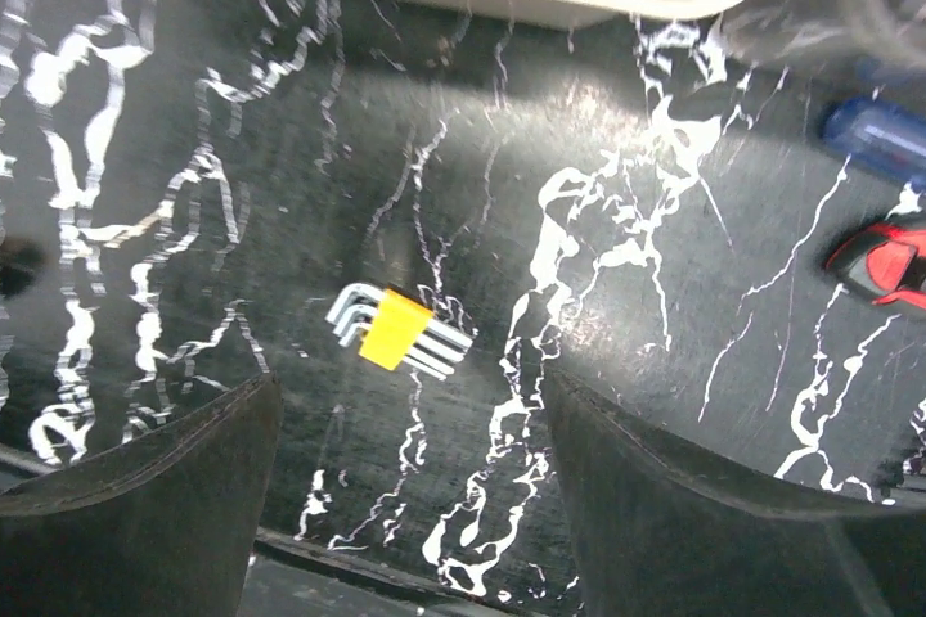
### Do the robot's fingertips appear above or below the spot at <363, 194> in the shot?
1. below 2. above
1

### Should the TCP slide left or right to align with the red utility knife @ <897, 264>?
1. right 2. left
1

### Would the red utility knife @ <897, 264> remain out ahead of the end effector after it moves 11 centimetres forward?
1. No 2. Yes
1

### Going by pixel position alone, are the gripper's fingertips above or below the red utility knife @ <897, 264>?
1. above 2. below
2

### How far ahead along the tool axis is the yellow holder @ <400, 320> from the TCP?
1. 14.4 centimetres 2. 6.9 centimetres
2

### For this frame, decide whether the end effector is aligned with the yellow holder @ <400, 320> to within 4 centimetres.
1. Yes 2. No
2

